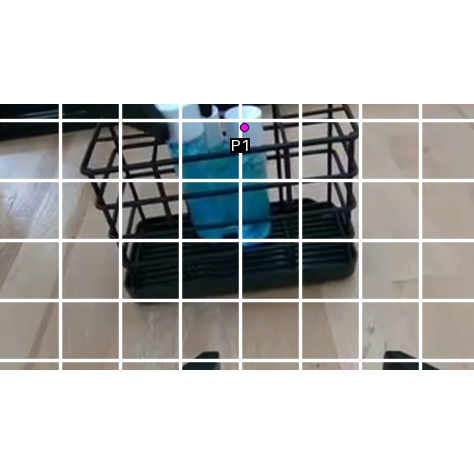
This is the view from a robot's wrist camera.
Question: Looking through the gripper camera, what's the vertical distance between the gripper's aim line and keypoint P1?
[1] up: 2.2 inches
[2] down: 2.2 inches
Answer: [1] up: 2.2 inches

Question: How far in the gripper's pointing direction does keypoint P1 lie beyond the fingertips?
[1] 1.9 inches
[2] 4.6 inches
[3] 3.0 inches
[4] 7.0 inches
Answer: [4] 7.0 inches

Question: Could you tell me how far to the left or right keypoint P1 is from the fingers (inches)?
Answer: left: 0.8 inches

